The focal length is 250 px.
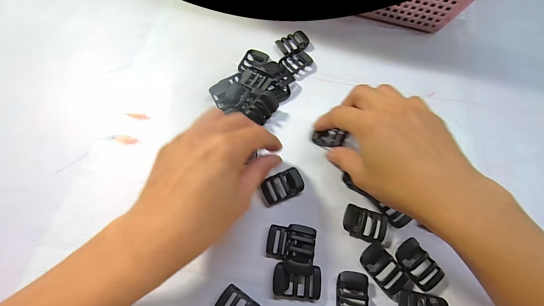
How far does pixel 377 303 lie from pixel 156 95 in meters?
0.29

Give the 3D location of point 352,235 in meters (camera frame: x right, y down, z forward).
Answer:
(0.072, 0.074, 0.221)

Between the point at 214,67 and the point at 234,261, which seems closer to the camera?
the point at 234,261

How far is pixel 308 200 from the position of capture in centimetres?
23.4

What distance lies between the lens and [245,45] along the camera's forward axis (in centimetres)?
30.1

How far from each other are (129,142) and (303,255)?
0.20 m

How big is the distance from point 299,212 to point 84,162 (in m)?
0.21

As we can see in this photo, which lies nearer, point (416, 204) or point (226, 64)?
point (416, 204)

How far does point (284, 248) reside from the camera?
0.21 meters

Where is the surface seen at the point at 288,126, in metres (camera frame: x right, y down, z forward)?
(0.017, -0.028, 0.266)

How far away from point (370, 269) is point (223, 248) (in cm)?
12.4

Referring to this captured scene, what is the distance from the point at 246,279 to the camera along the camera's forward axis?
20.4 centimetres

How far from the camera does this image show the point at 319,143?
25.5cm

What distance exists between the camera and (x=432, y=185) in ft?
0.51

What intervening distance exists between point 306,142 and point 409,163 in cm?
11.4

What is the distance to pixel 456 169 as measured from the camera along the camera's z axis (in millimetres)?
153

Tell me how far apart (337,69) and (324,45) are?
3.9 centimetres

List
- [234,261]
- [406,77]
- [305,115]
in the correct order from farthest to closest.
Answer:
[406,77] > [305,115] > [234,261]

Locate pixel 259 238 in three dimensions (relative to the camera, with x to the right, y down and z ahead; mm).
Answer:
(-11, 75, 217)

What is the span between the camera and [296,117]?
271 millimetres

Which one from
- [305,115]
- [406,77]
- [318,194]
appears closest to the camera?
[318,194]

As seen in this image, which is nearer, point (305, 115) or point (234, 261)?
point (234, 261)

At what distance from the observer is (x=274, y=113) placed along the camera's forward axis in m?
0.27
